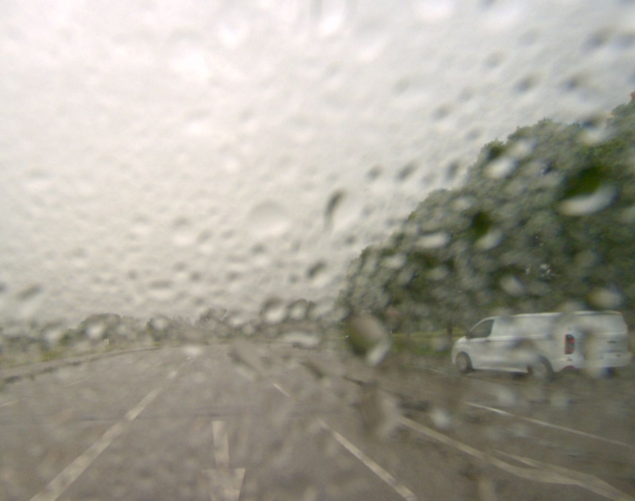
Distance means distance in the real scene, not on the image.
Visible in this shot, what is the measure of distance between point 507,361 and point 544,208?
12.9 metres

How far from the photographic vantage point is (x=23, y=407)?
997cm

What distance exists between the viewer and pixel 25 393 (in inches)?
499

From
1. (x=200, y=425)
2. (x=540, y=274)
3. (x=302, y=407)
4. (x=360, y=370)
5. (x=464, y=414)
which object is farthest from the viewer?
(x=540, y=274)

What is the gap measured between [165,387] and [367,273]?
47.3m

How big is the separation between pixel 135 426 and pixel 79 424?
1.26 meters

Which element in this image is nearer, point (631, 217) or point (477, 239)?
point (631, 217)

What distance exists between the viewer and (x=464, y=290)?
36.8 meters

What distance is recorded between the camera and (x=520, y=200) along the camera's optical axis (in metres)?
27.7

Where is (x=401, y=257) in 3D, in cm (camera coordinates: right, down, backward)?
(560, 78, -3812)

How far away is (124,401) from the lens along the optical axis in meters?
10.8

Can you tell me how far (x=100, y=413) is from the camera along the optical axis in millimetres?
9117

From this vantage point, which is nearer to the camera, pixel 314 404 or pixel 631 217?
pixel 314 404

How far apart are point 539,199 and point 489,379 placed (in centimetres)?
1351

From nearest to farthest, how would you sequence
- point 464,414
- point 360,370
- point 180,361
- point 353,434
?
point 353,434, point 464,414, point 360,370, point 180,361

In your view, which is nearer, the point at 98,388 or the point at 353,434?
the point at 353,434

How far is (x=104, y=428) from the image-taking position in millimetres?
7578

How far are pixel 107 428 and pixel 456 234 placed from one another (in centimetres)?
2409

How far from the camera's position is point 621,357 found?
12880mm

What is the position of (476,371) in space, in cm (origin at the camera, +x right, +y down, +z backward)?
(480, 395, -1623)

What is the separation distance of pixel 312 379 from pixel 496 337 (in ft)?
18.6

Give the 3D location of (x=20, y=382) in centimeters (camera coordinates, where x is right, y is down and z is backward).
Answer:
(-1196, 512, -1642)

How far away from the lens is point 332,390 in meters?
12.6
